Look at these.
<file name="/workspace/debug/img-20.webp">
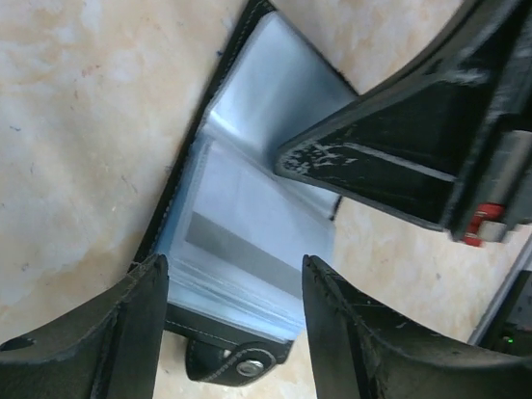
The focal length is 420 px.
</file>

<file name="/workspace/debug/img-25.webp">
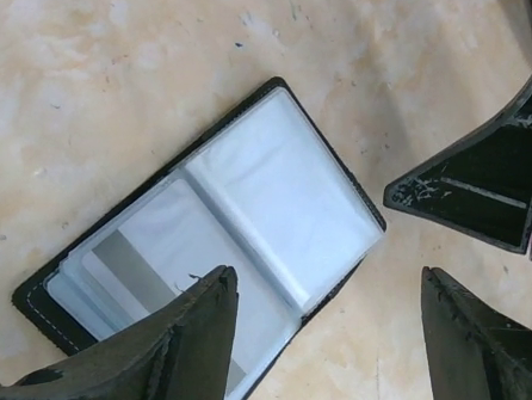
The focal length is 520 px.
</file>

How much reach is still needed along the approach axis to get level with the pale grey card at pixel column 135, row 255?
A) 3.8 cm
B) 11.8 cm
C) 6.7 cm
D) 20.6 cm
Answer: A)
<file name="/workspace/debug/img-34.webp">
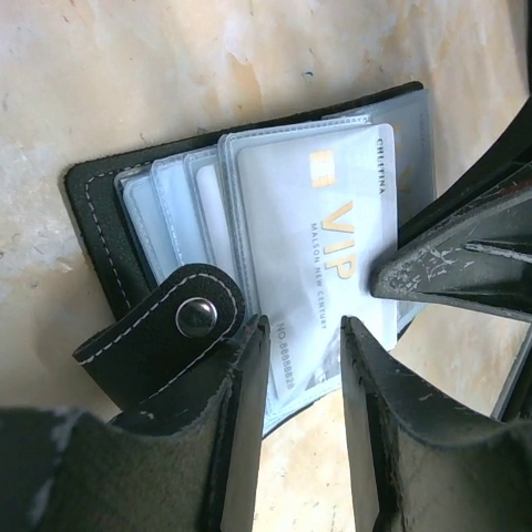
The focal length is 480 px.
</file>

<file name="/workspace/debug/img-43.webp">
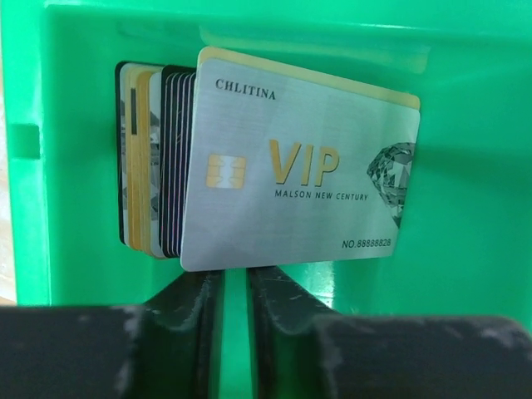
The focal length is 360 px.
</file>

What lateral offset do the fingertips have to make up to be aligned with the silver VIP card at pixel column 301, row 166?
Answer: Right 1.9 cm
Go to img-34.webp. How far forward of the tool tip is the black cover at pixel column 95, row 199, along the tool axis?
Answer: 0.6 cm
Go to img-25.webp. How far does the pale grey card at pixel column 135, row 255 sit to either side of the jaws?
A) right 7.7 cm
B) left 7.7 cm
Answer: B)
